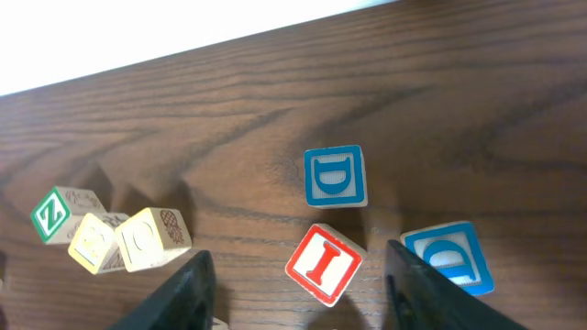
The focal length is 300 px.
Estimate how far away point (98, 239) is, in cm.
19.2
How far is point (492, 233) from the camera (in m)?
0.15
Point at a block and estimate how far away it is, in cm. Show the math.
Pixel: (326, 259)
Edge pixels: (298, 246), (350, 280)
Size in the image = √((350 − 298)² + (280 − 246)²) = 62 px
Physical size ≈ 3.0 cm
Depth = focal length × physical size ÷ size in the image = 300 × 3.0 ÷ 62 = 14.5 cm
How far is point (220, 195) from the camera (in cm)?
20.6
